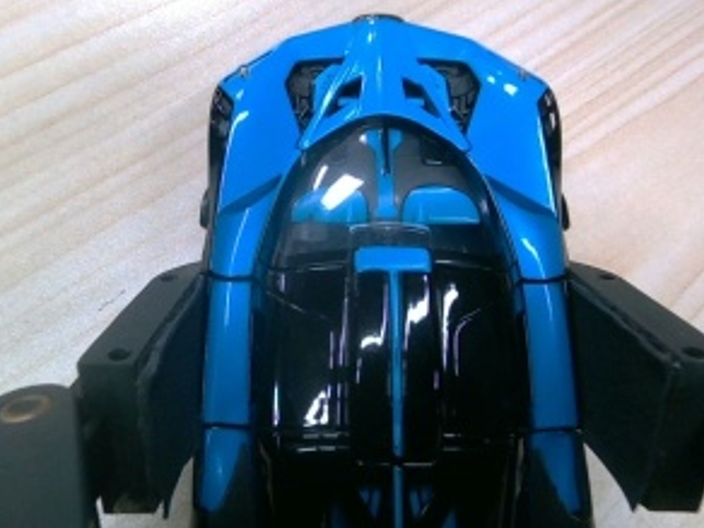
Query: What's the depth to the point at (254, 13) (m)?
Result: 0.136
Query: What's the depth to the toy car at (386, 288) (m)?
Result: 0.076
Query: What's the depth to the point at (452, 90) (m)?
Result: 0.088
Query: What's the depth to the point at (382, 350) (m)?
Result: 0.074
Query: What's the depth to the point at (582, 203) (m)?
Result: 0.129
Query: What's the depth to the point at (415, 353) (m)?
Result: 0.074
